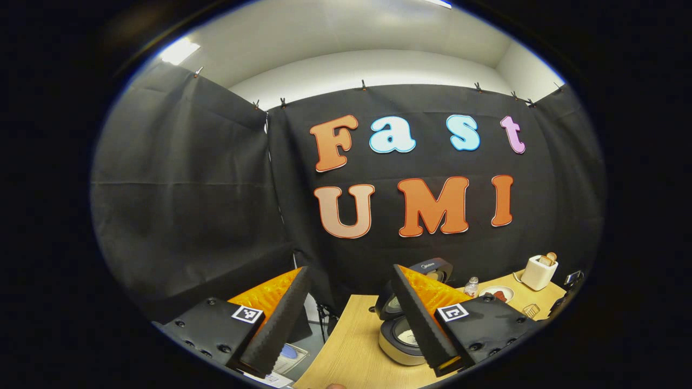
- How far back from the lens is the point at (431,130)?
A) 232.9 centimetres B) 72.5 centimetres C) 130.0 centimetres D) 417.4 centimetres
- B)
- Let me know whether the point at (340,255) is farther from the camera than 40 centimetres.
A) No B) Yes
- B)
- Is the point at (299,240) nearer to the point the photo was taken from than the point at (406,133)?
A) No B) Yes
- A)
- At what distance from the camera does the point at (323,197) appear?
A) 85.9 centimetres B) 171.2 centimetres C) 43.1 centimetres
- A)
- So how far is the point at (406,133) from the point at (431,130)?
A) 26.8 centimetres B) 13.0 centimetres
- B)
- Give the 3D distance separating the point at (323,197) and the point at (299,240).
A) 69.6 centimetres B) 47.0 centimetres C) 103.2 centimetres D) 31.7 centimetres
- D)
- Please estimate how far the point at (321,178) lies from the point at (466,140).
A) 368.4 centimetres B) 78.1 centimetres C) 36.0 centimetres D) 169.6 centimetres
- B)
